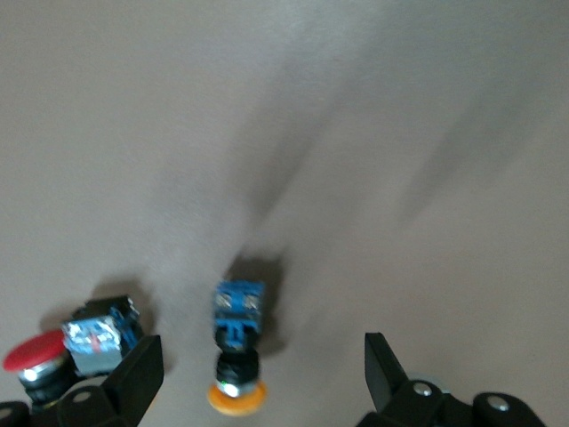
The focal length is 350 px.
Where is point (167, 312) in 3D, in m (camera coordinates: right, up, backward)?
(-0.085, -0.070, -0.246)

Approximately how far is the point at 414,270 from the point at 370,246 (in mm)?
36

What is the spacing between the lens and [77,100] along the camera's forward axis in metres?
0.201

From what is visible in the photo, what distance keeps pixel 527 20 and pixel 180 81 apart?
0.193 m

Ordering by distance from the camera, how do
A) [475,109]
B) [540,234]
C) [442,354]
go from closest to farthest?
[475,109], [540,234], [442,354]

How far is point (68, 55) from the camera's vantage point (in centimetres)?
19.4

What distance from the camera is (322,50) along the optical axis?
0.191 metres

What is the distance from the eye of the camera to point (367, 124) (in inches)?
7.97

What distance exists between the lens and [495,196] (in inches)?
8.45

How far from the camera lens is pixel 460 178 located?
8.33 inches

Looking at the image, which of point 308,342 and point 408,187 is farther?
point 308,342

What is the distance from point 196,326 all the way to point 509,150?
0.237m

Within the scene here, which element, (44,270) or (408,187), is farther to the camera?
(44,270)

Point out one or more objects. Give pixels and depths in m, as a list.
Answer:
- red cap (35, 355): 0.232 m
- yellow-capped button (236, 342): 0.209 m

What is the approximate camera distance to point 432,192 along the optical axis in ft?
0.704

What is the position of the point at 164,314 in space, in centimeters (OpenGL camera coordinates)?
(-8.8, -7.1, -24.6)

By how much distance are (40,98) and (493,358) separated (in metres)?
0.351

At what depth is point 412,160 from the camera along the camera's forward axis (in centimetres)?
20.9
